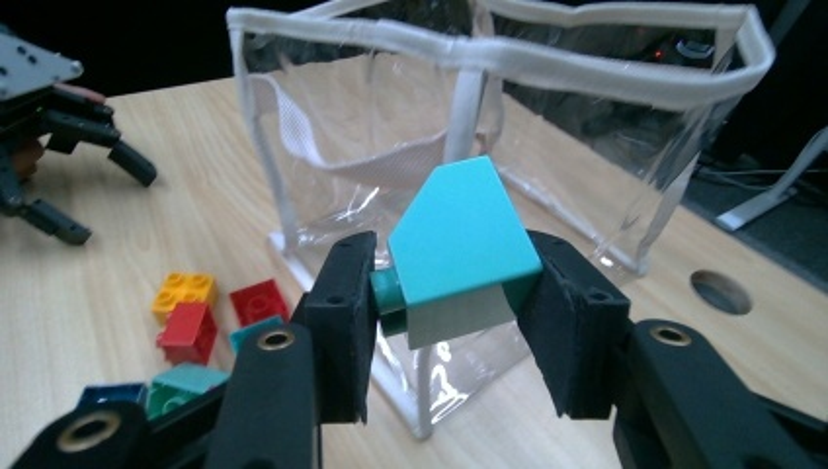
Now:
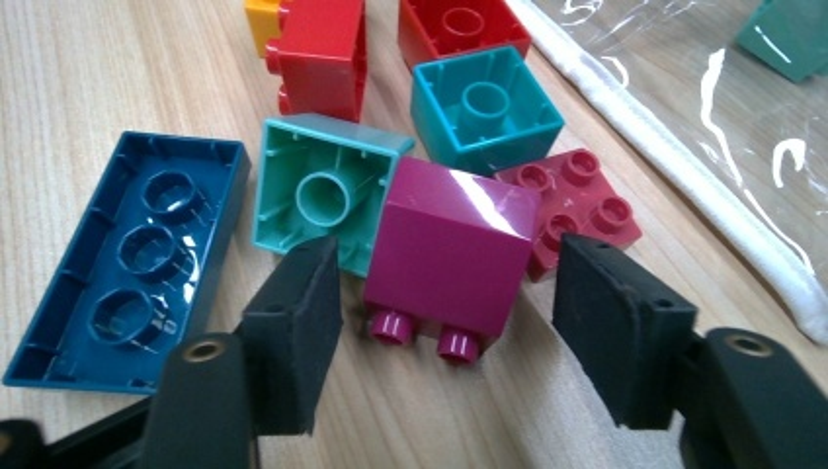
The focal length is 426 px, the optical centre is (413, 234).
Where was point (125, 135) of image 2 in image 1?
[86, 388]
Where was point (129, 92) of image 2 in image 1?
[87, 358]
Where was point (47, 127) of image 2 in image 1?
[40, 385]
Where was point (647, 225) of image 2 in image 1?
hidden
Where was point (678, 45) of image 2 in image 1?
hidden
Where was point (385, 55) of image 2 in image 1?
[228, 316]
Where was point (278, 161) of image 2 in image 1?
[159, 393]
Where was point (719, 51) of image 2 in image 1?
hidden
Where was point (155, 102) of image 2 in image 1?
[100, 361]
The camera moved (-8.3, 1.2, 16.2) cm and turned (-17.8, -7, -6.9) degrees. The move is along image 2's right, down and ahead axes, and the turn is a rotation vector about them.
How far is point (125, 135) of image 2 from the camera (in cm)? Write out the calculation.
Match in image 1: (86, 388)
Lens distortion: small
Corrected for the turn = (86, 388) rotated by (17.8, 7, 6.9) degrees = (168, 211)
Parallax in y = 211 - 135 = 76 px
Pixels from centre = 211 - 234 = -23 px
Depth = (focal length * move down - pixels from centre * move ahead) / parallax = (426 * 1.2 - (-23) * 16.2) / 76 = (511.2 - (-372.6)) / 76 = 883.8 / 76 = 11.6 cm
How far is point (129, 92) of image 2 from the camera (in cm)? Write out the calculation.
Match in image 1: (87, 358)
Lens distortion: small
Corrected for the turn = (87, 358) rotated by (17.8, 7, 6.9) degrees = (166, 186)
Parallax in y = 186 - 92 = 94 px
Pixels from centre = 186 - 234 = -48 px
Depth = (focal length * move down - pixels from centre * move ahead) / parallax = (426 * 1.2 - (-48) * 16.2) / 94 = (511.2 - (-777.6)) / 94 = 1288.8 / 94 = 13.7 cm
